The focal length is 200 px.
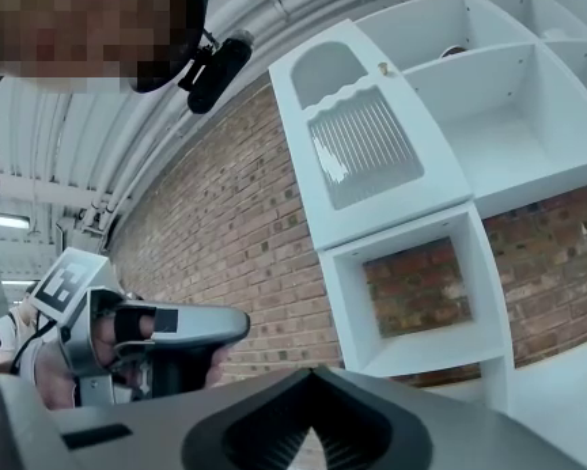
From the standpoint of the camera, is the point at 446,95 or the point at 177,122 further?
the point at 177,122

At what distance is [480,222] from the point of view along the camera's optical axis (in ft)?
0.845

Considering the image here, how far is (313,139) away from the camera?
0.459 meters

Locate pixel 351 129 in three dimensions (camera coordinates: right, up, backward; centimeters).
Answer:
(11.8, 22.8, -41.4)

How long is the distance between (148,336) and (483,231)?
17.39 inches

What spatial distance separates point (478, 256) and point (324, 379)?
0.356 meters

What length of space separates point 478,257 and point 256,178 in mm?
944

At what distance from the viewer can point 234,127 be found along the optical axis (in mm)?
1212

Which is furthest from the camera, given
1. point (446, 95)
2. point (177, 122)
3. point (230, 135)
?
point (177, 122)

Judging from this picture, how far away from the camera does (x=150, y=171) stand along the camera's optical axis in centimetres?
172.9

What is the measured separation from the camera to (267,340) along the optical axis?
32.31 inches

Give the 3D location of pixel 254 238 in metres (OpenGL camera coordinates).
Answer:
(-0.178, -0.014, -0.946)

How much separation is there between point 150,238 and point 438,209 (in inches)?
79.42

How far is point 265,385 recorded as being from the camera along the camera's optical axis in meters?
0.076

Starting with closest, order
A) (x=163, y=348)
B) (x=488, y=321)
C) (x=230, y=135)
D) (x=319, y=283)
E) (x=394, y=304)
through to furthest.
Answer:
1. (x=163, y=348)
2. (x=488, y=321)
3. (x=394, y=304)
4. (x=319, y=283)
5. (x=230, y=135)

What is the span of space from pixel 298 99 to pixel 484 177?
0.553 metres

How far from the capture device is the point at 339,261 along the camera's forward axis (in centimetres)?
41.2

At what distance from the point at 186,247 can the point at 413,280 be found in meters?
1.276

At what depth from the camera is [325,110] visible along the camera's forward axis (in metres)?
0.453

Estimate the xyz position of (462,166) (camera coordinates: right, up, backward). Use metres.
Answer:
(0.478, 0.217, -0.477)

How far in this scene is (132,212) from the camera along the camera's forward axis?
206.8 cm

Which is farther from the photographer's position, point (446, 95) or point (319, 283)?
point (319, 283)

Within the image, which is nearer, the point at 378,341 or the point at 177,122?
the point at 378,341
